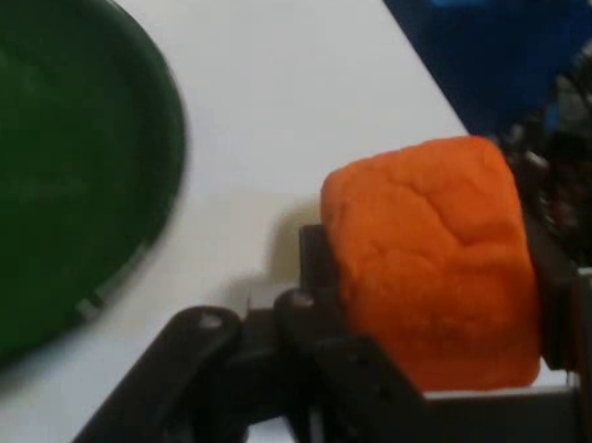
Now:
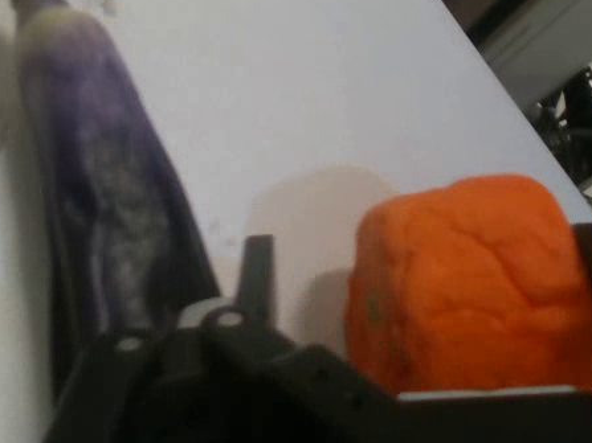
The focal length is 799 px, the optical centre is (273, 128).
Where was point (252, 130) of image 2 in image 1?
out of view
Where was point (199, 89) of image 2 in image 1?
out of view
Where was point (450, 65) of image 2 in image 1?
out of view
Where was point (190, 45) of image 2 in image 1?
out of view
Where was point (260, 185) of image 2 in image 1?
out of view
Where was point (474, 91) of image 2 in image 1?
out of view
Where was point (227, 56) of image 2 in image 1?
out of view
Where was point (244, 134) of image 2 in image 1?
out of view
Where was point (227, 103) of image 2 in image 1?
out of view
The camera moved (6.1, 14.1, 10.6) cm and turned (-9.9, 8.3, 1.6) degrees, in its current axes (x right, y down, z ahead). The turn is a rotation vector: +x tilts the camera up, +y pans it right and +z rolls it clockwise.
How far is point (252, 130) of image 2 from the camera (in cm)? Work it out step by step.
In image 1: out of view, so can't triangulate
Estimated depth ~ 24.7 cm
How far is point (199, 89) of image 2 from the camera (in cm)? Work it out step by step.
In image 1: out of view, so can't triangulate
Estimated depth ~ 24.7 cm
